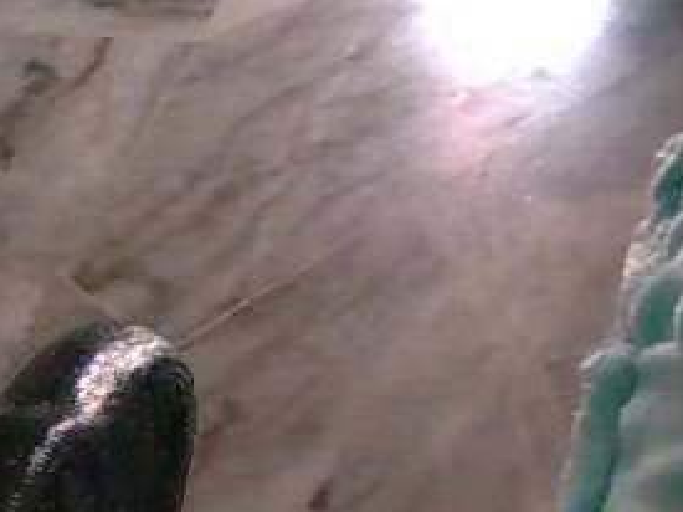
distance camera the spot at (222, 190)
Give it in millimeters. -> 794 millimetres.
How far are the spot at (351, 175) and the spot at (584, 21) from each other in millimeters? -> 339 millimetres.
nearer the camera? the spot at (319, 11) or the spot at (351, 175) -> The spot at (351, 175).
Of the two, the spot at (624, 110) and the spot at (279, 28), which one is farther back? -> The spot at (279, 28).
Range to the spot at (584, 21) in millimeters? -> 985 millimetres.
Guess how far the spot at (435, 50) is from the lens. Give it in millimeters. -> 953 millimetres.
